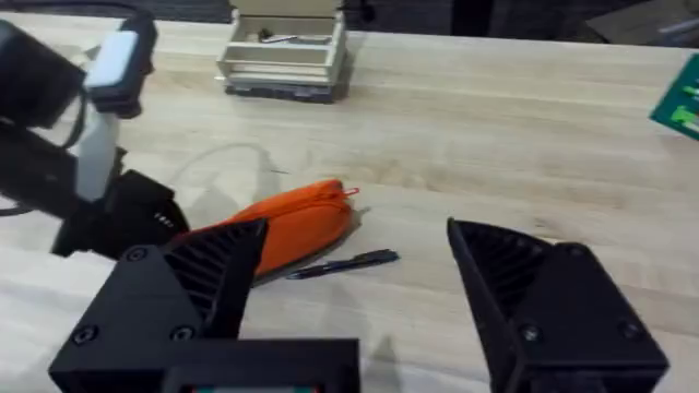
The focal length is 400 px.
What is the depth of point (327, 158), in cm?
59.7
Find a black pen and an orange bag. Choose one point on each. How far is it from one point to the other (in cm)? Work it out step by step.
Black pen: pixel (379, 257), depth ≈ 50.4 cm
Orange bag: pixel (307, 213), depth ≈ 46.3 cm
Difference in the image plane ≈ 10.4 cm
Depth difference = 50.4 - 46.3 = 4.1 cm
Straight-line distance = √(difference in the image plane² + depth difference²) = √(10.4² + 4.1²) = 11.2 cm
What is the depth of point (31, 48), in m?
0.27
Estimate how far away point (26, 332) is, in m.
0.51
